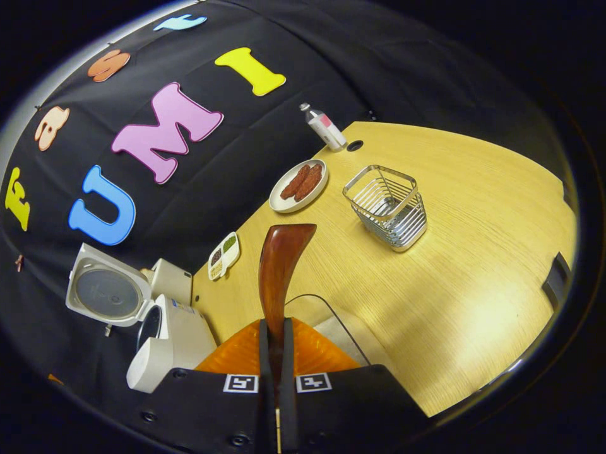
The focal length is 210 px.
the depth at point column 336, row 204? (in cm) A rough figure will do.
44 centimeters, roughly.
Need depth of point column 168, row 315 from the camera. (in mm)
296 millimeters, roughly.
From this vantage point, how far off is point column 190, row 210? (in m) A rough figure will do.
Roughly 0.67 meters.
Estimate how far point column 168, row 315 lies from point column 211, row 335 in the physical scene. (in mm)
Somewhere around 110 millimeters.
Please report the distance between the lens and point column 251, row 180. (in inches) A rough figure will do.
Around 29 inches.
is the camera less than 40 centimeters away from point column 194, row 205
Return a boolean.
False
